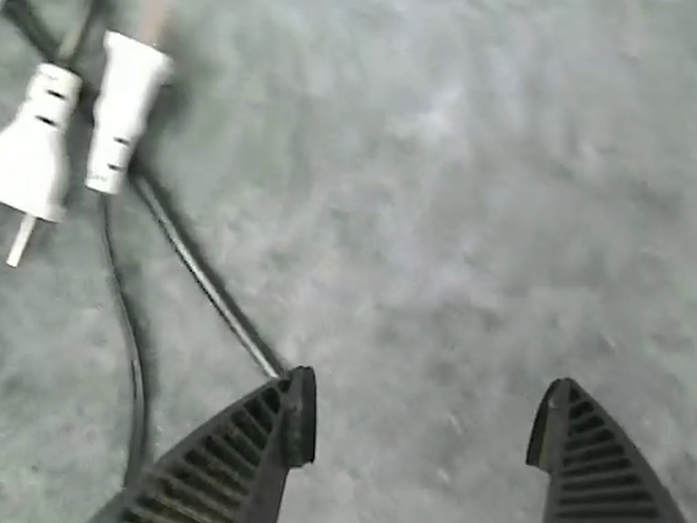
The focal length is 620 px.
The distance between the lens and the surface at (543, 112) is 19 centimeters.
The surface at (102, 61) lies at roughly 18 centimeters from the camera.
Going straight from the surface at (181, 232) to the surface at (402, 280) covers 6 centimeters.
